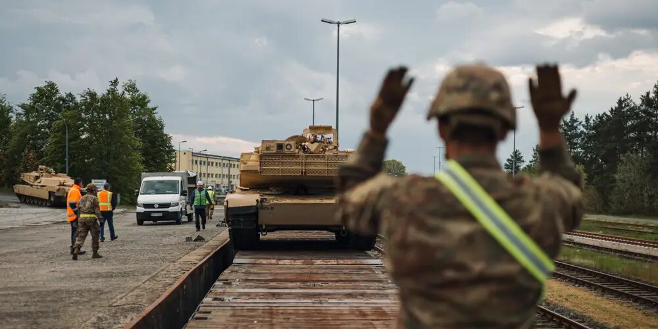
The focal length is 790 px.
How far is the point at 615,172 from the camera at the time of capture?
6969 centimetres

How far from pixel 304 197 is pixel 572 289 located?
5.40 metres

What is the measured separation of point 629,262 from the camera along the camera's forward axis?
1830cm

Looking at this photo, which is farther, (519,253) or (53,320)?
(53,320)

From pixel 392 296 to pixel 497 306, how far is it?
7597mm

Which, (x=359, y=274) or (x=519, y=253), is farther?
(x=359, y=274)

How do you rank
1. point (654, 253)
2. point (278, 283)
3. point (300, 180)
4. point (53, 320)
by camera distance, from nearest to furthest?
point (53, 320)
point (278, 283)
point (300, 180)
point (654, 253)

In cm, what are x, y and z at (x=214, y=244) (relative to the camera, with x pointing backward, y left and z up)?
(-1881, 274, -191)

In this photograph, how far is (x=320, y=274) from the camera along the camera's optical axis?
1218 centimetres

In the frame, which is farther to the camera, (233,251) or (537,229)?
(233,251)

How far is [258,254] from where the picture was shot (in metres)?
15.4

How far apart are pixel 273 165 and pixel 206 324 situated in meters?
8.30

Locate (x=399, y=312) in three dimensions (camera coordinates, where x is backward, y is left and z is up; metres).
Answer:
(-2.56, -0.23, -0.48)

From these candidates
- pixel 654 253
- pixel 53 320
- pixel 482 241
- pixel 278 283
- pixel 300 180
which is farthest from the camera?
pixel 654 253

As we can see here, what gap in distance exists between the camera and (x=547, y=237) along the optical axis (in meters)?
2.37

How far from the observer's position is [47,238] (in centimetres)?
2356

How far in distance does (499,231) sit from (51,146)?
68.1 metres

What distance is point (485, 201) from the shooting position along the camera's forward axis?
227 centimetres

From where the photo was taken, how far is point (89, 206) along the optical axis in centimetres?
1636

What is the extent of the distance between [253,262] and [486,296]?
38.2 feet

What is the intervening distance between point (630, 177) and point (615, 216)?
3.24 meters

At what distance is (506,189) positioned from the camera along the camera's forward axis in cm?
233

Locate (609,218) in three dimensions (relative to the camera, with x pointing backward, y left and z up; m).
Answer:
(-50.53, -18.00, -3.48)
